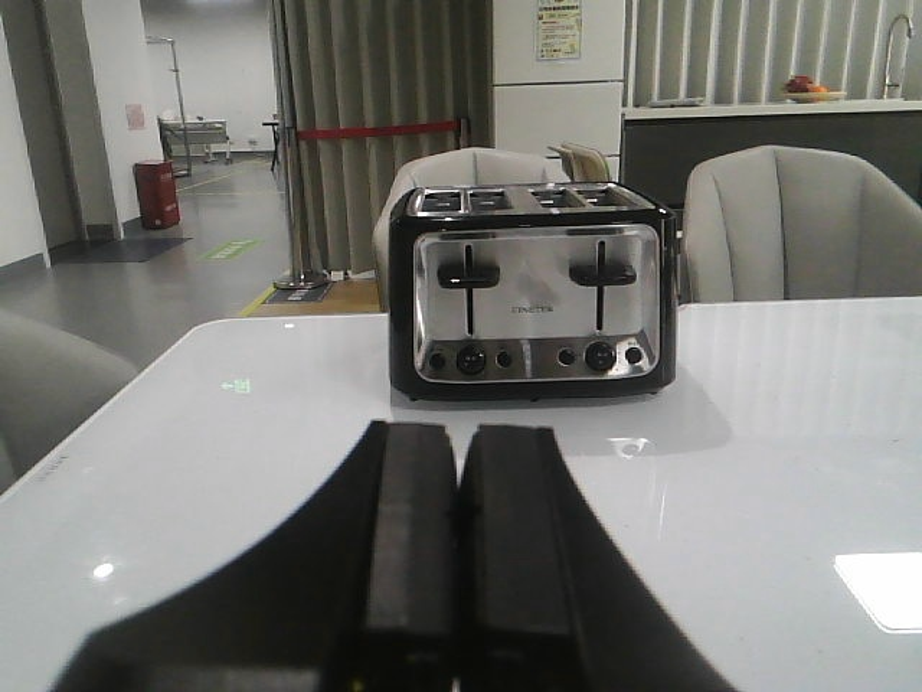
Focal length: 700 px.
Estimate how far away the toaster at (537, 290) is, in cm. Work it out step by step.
Real size ≈ 25.5 cm
Endpoints: (389, 293), (676, 288)
Size in pixels = sqrt((676 - 389)^2 + (293 - 288)^2) = 287 px
Distance from the camera = focal length * real size / size in pixels = 700 * 25.5 / 287 = 62.2 cm
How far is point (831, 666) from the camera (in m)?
0.35
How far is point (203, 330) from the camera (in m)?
0.90
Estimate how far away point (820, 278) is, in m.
1.41
